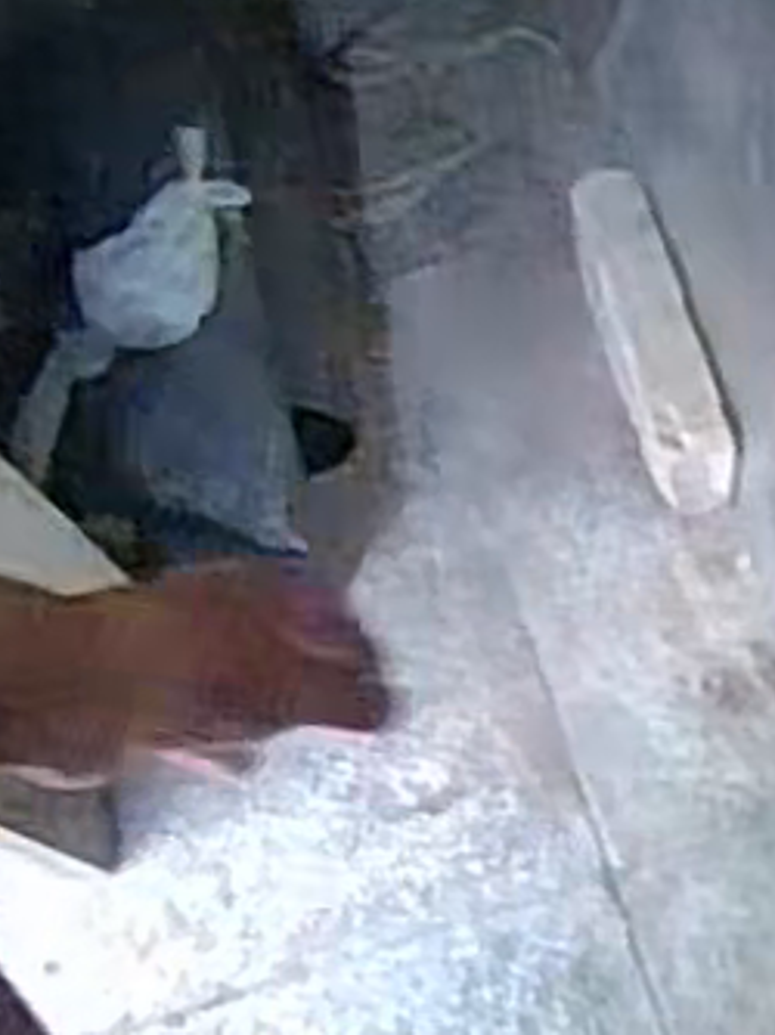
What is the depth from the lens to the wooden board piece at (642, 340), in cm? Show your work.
Edges: (588, 170), (712, 511)
Actual span parallel to the image plane ≈ 26.8 cm
Apparent span = sqrt((712 - 588)^2 + (511 - 170)^2) = 363 px
Focal length ≈ 2110 px
Distance from the camera = focal length * actual span / apparent span = 2110 * 26.8 / 363 = 155.8 cm
